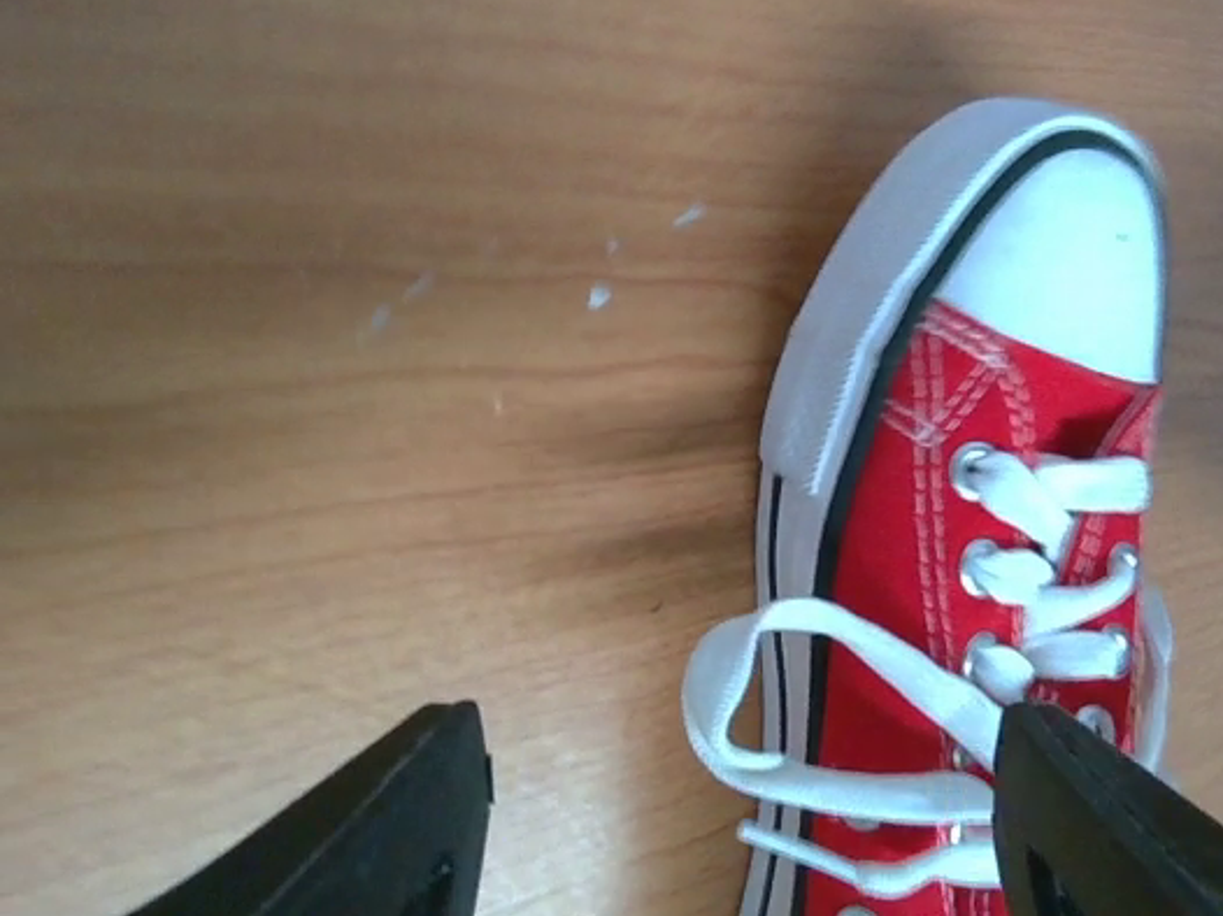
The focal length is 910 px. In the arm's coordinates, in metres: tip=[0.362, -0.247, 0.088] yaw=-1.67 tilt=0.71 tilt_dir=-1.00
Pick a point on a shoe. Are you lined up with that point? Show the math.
Shoe: pixel (963, 414)
Spot straight below the gripper: (507, 626)
Offset right in the picture ~ 0.063 m
Offset up in the picture ~ 0.036 m
Picture right, in the arm's axes = (cos(yaw), sin(yaw)) = (cos(-1.67), sin(-1.67)) = (-0.099, -0.995)
Picture up, in the arm's axes = (-sin(yaw), cos(yaw)) = (0.995, -0.099)
Move = offset right * picture right + offset up * picture up = 0.063 * (-0.099, -0.995) + 0.036 * (0.995, -0.099) = (0.030, -0.066) m
Target = tip + move = (0.362, -0.247) + (0.030, -0.066) = (0.392, -0.313) m
Length of the move = sqrt(0.030**2 + (-0.066)**2) = 0.072 m
Lined up (within 0.02 m)? 0.072 >= 0.02, so no
